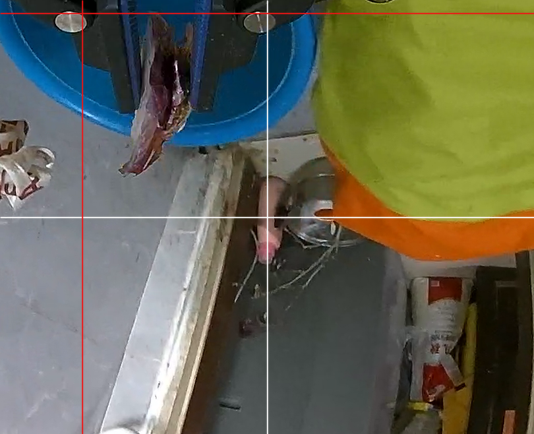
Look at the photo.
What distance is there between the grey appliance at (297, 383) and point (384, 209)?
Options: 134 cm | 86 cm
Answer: 86 cm
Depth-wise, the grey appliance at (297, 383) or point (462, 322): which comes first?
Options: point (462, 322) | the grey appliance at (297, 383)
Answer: the grey appliance at (297, 383)
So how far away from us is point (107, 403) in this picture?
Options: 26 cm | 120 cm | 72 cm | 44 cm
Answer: 72 cm
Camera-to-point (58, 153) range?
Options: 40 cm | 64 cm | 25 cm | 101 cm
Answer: 64 cm
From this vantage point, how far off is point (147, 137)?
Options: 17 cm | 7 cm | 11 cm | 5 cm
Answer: 11 cm
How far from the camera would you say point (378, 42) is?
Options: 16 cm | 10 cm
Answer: 16 cm
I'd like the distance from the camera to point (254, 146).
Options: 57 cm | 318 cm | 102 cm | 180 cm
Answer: 102 cm
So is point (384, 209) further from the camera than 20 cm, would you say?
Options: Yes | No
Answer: Yes
